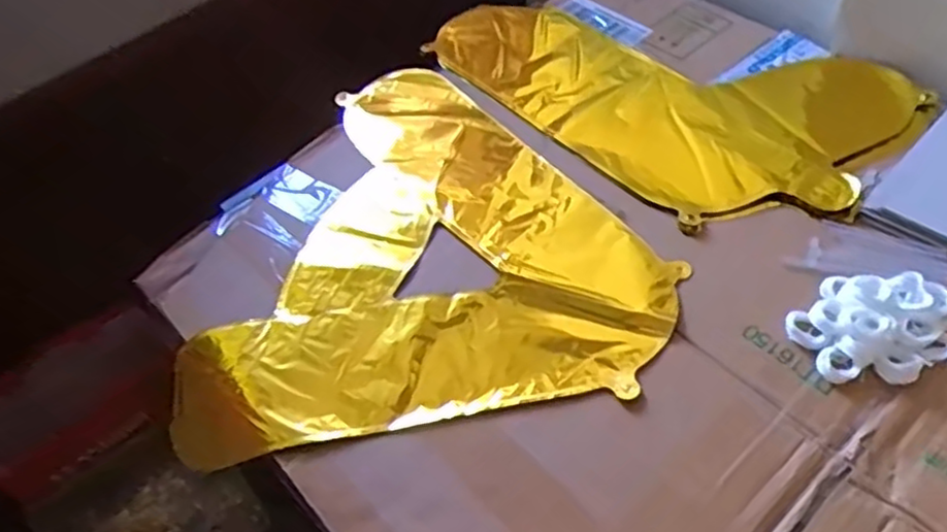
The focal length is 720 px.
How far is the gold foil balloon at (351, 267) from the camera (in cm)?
54.9
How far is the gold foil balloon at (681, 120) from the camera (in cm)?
63.5
